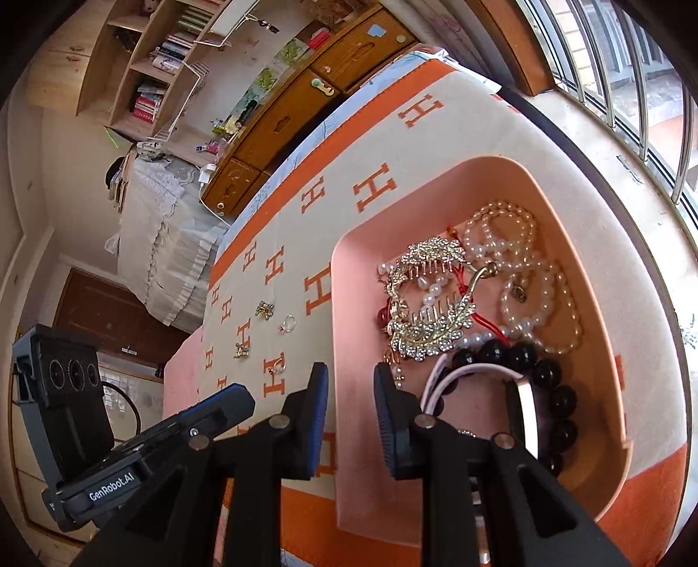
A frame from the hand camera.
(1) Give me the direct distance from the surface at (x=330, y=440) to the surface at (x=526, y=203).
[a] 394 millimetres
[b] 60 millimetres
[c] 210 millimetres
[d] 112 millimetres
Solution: c
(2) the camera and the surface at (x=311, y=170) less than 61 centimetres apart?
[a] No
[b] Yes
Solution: b
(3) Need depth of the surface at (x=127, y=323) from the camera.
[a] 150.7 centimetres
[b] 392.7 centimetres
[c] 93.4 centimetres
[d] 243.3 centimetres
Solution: d
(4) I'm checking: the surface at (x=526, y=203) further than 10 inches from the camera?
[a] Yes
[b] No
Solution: b
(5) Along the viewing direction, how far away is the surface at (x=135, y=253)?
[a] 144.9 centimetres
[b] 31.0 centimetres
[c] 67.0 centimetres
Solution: a
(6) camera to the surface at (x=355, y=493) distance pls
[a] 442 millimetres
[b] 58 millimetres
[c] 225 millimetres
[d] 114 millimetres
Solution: d
